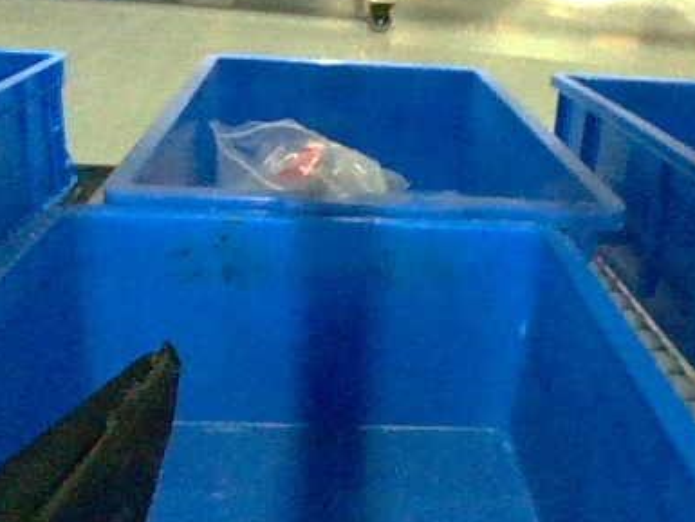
Q: Estimate the camera's range to point 37,515. Measure in centimeters.
A: about 7.2 centimetres
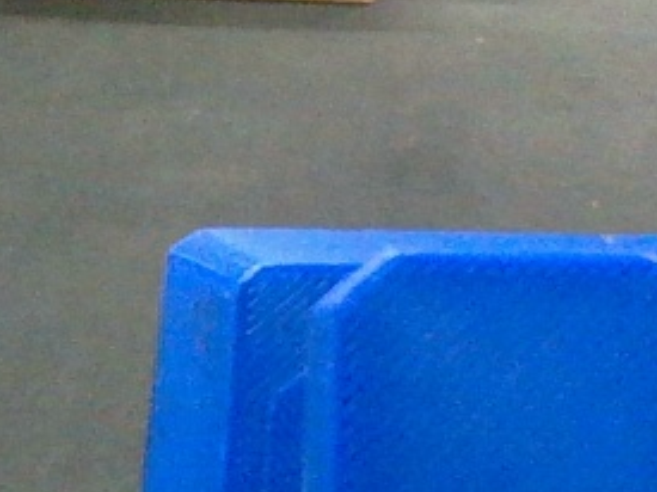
Q: Estimate the camera's range to point 381,156. Measure in centimeters.
A: about 75.8 centimetres
